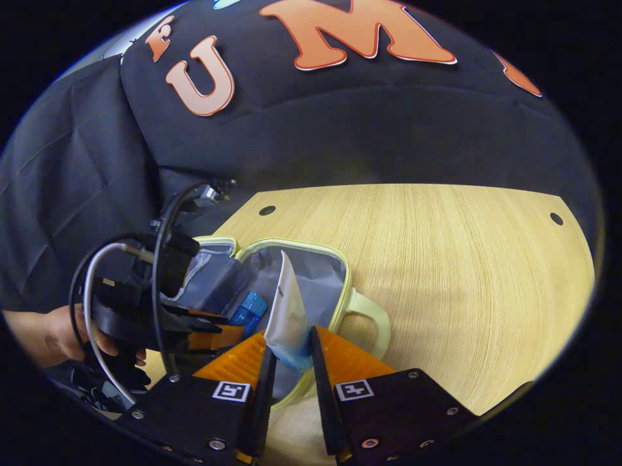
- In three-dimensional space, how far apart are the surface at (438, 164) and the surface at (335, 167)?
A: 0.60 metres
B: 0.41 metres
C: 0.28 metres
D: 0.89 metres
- C
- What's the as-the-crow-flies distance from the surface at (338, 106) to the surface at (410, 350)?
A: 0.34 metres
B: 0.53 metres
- B
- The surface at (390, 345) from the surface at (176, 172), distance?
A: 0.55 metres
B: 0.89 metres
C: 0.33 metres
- B
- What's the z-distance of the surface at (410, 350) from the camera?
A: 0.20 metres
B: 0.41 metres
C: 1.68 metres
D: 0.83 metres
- A
